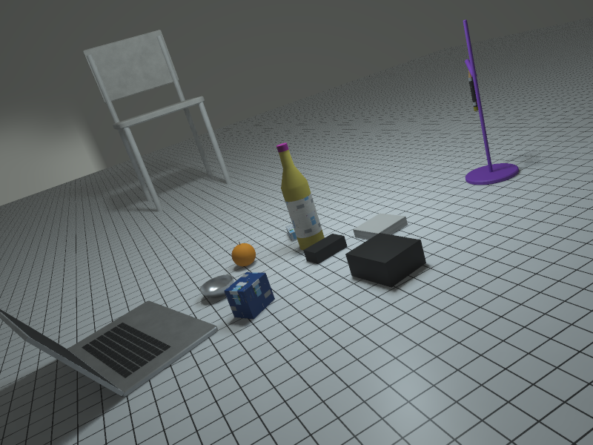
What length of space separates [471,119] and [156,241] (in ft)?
5.001

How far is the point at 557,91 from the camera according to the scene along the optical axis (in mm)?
2248

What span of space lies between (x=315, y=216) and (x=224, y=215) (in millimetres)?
718

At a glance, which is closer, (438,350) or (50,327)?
(438,350)

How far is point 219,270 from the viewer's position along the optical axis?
1.411 metres

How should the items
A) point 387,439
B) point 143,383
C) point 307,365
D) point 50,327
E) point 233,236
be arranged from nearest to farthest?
point 387,439 < point 307,365 < point 143,383 < point 50,327 < point 233,236

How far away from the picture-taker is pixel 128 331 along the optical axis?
3.853 feet

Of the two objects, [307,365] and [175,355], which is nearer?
[307,365]

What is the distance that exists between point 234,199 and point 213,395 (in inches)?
54.11

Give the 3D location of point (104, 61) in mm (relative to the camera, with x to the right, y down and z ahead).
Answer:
(-1010, -846, 2531)

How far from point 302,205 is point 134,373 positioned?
59.2 centimetres

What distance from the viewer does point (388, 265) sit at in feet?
3.306

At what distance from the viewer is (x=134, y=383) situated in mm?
950

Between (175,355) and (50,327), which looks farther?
(50,327)

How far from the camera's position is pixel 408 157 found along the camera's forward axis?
1948mm

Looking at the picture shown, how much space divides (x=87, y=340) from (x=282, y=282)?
1.679ft

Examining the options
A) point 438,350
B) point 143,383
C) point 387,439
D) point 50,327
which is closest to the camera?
point 387,439

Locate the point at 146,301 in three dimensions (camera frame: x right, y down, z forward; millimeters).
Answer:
(-414, 218, 1324)

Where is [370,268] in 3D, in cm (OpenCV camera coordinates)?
(16.3, 10.0, 105.0)

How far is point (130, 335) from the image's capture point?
3.782ft

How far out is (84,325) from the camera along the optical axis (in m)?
1.329

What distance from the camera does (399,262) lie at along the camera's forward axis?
40.44 inches

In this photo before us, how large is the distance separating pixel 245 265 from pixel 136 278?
435mm
